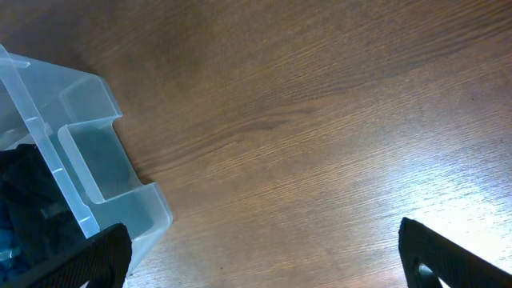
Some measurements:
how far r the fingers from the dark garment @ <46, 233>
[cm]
34.7 centimeters

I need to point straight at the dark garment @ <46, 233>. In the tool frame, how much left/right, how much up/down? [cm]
left 25.7 centimeters and down 16.2 centimeters

